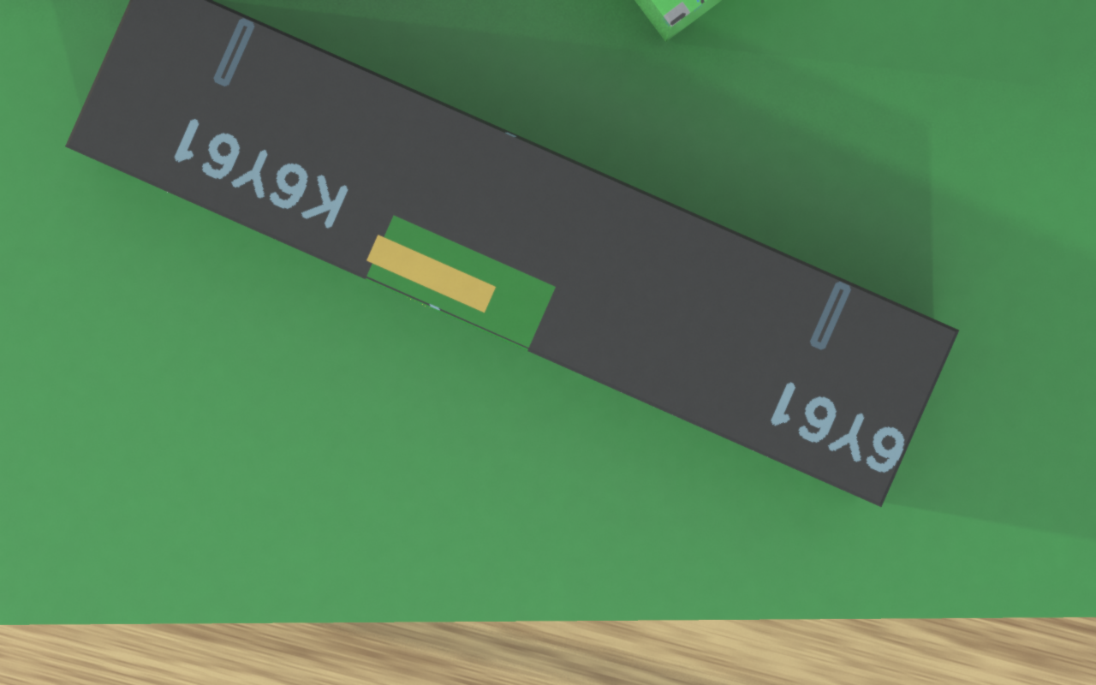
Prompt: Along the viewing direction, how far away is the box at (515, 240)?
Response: 23.8 in.

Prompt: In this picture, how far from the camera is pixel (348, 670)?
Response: 35.1 in.

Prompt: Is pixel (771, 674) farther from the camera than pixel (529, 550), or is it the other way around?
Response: Pixel (771, 674).

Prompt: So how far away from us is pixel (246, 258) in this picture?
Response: 25.4 in.

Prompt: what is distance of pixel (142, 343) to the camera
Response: 25.4 in.

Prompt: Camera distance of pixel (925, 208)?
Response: 25.4 in.

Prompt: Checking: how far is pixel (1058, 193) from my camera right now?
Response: 25.4 in.

